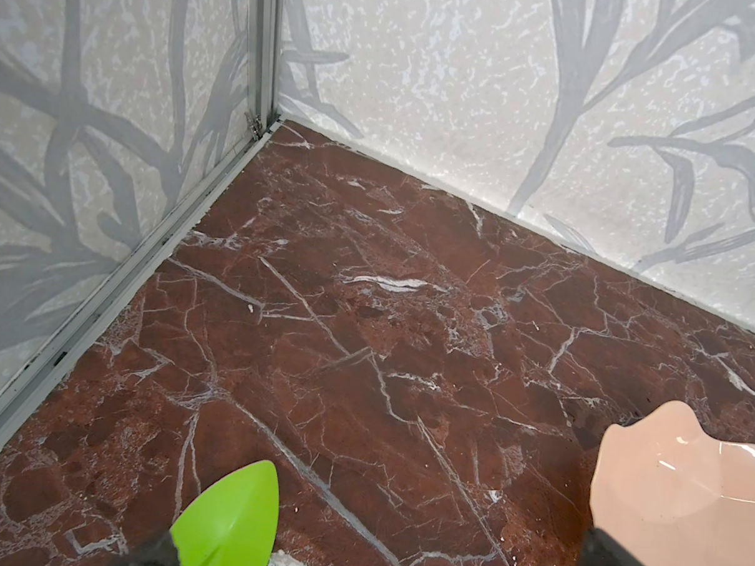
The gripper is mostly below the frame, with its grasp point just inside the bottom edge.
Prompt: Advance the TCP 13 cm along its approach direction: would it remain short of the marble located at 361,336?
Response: yes

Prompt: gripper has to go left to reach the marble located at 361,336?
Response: yes

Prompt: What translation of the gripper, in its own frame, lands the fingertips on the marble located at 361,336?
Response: left by 1.2 cm, down by 12.3 cm, forward by 31.3 cm

